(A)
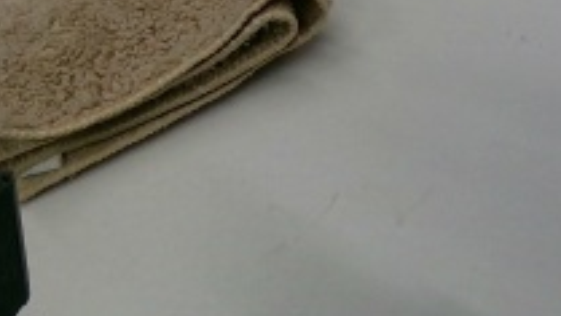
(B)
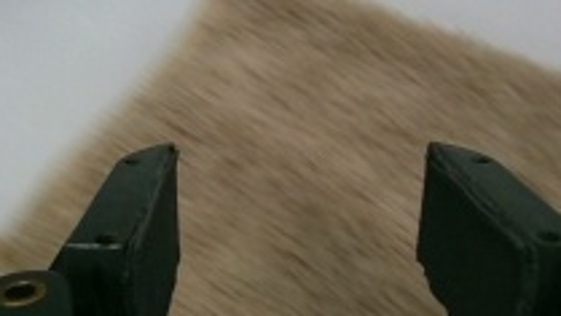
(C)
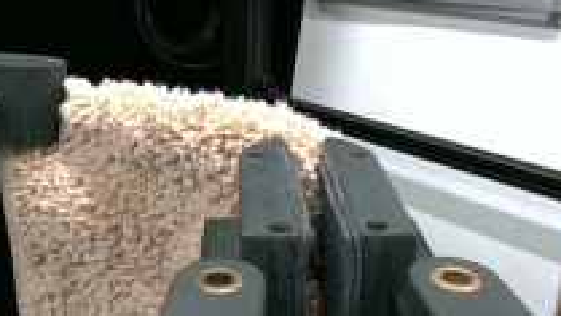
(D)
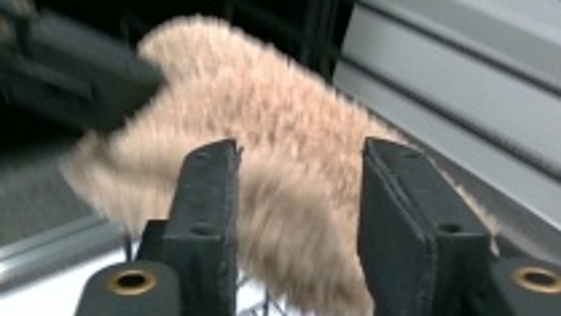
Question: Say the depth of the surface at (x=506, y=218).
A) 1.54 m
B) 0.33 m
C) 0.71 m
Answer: A) 1.54 m

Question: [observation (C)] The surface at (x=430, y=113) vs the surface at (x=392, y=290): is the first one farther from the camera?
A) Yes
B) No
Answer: A) Yes

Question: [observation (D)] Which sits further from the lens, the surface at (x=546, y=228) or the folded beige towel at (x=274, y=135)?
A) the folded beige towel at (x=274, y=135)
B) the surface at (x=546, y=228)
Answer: B) the surface at (x=546, y=228)

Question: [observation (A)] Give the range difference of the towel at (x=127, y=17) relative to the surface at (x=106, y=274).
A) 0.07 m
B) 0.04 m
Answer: B) 0.04 m

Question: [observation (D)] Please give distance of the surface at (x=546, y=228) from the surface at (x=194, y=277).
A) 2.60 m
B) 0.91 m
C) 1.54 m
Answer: C) 1.54 m

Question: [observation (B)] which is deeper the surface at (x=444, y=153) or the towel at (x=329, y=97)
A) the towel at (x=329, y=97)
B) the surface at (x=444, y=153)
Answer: A) the towel at (x=329, y=97)

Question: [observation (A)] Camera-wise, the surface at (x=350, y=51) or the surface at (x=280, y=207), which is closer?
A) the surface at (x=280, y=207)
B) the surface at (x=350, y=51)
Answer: A) the surface at (x=280, y=207)

